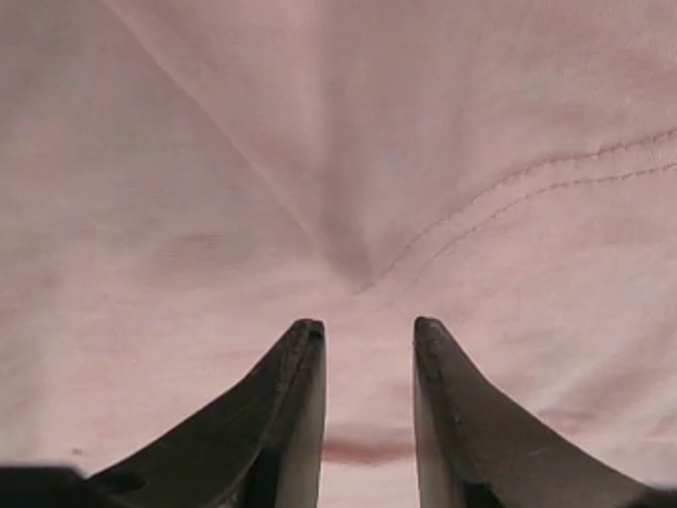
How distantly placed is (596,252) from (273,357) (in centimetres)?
9.3

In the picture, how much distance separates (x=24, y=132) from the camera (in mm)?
138

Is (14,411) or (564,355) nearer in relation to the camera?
(14,411)

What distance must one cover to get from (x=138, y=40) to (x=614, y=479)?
0.10m

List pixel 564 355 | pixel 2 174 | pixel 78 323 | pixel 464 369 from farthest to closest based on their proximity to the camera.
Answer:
pixel 564 355 → pixel 78 323 → pixel 2 174 → pixel 464 369

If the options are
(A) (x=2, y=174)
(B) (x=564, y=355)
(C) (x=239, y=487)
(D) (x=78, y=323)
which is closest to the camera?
(C) (x=239, y=487)

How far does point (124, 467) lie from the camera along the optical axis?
80 mm

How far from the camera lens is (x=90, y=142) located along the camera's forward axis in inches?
5.58

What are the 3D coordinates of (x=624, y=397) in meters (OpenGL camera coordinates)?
(0.079, -0.040, -0.214)

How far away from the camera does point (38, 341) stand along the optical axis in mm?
167

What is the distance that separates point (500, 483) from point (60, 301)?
115 mm

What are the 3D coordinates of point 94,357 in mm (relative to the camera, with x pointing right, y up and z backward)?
(-54, -23, -174)

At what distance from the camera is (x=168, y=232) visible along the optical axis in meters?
0.16

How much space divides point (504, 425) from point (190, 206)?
84mm

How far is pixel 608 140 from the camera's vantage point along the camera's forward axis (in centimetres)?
16.2

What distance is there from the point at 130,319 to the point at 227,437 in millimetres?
86

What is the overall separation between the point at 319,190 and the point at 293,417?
0.229ft

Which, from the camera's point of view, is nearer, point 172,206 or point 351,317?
point 172,206

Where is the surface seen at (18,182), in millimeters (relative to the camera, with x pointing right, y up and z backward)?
(-59, 13, -143)

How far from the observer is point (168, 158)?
14.7 centimetres

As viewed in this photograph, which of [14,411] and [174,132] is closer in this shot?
[174,132]

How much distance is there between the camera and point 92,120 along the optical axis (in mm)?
139

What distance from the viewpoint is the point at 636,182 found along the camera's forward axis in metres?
0.17
